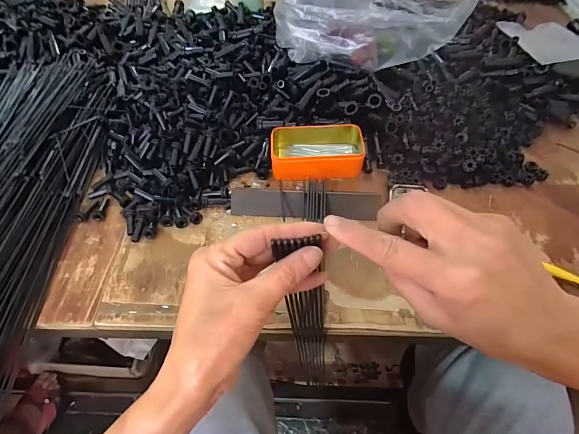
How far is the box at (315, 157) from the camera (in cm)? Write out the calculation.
Opposite edges: (270, 154), (365, 150)
Real size ≈ 15.4 cm
Size in pixels = √((365 − 270)² + (154 − 150)²) = 95 px
Focal length ≈ 350 px
Depth = focal length × real size / size in pixels = 350 × 15.4 / 95 = 56.7 cm
